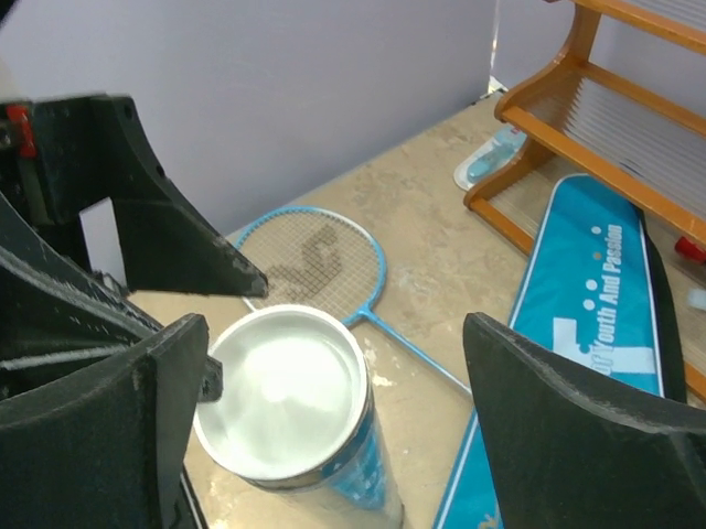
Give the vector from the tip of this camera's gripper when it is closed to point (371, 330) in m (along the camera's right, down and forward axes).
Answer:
(0.029, 0.067, 0.468)

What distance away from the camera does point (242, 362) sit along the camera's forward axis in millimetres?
184

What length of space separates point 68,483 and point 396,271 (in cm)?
60.1

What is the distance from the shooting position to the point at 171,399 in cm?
11.5

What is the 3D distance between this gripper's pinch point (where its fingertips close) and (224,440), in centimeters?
6.3

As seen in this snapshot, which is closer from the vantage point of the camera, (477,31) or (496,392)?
(496,392)

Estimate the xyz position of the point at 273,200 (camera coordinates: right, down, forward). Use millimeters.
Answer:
(-134, -107, 797)

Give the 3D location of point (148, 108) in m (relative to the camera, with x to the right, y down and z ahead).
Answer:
(-0.254, -0.194, 0.588)

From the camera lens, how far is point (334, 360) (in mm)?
182

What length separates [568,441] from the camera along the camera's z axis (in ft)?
0.273

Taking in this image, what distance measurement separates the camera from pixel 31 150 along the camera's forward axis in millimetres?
187

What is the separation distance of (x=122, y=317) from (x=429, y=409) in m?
0.453

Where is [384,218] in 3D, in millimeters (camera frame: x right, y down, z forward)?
(46, -68, 721)

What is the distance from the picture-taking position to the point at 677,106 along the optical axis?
0.548m

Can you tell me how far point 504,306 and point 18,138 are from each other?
545 millimetres

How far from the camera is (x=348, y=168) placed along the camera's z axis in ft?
2.754

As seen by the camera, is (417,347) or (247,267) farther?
(417,347)

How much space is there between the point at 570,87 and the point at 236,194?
0.496 metres

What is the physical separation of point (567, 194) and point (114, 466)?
64.8 centimetres

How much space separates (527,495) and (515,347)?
1.23 inches

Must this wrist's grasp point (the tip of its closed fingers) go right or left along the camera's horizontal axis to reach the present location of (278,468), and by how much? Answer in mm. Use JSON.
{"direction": "left", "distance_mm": 20}

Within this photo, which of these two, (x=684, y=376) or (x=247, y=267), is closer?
(x=247, y=267)

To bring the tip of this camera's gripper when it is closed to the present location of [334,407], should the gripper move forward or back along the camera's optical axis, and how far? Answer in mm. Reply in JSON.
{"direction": "forward", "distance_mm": 24}

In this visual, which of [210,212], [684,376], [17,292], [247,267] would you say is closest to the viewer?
[17,292]

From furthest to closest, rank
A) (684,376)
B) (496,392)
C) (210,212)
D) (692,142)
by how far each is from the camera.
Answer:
(210,212) → (692,142) → (684,376) → (496,392)

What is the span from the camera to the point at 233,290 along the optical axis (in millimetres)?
247

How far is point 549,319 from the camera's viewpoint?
1.820ft
